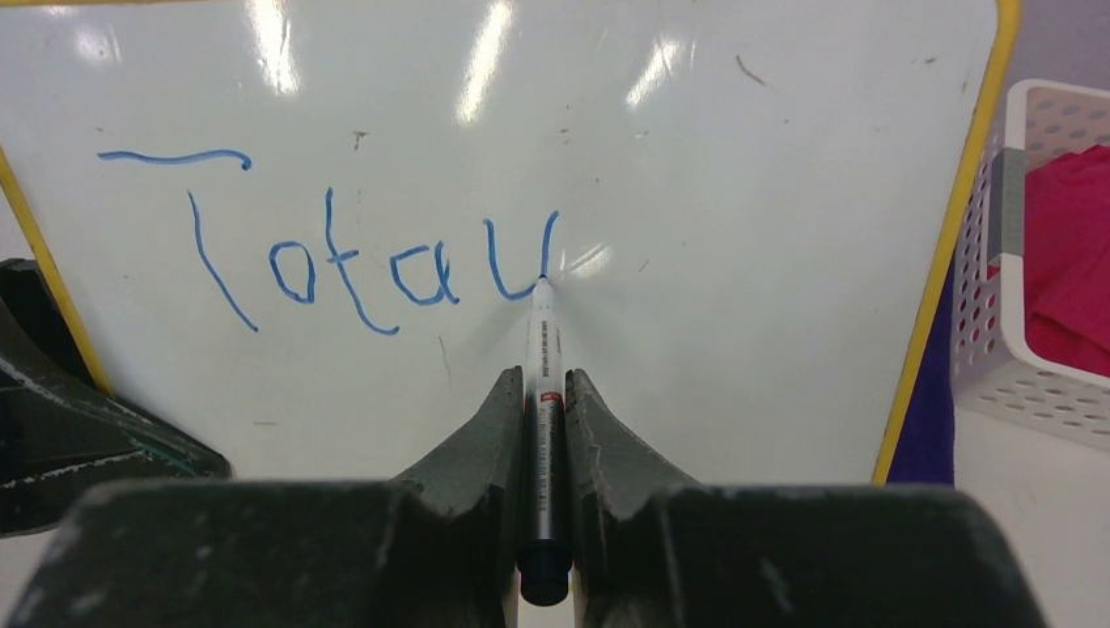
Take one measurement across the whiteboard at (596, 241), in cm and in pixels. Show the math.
Real size ≈ 34.0 cm
Edges: (45, 241), (937, 241)
Size in the image = 937 - 45 = 892 px
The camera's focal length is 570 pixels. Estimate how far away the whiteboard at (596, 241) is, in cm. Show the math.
Depth = focal length * real size / size in the image = 570 * 34.0 / 892 = 21.7 cm
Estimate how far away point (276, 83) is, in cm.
19.1
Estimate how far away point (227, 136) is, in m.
0.199
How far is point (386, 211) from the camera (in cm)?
21.1
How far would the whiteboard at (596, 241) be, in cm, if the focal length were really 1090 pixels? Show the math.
Depth = focal length * real size / size in the image = 1090 * 34.0 / 892 = 41.5 cm
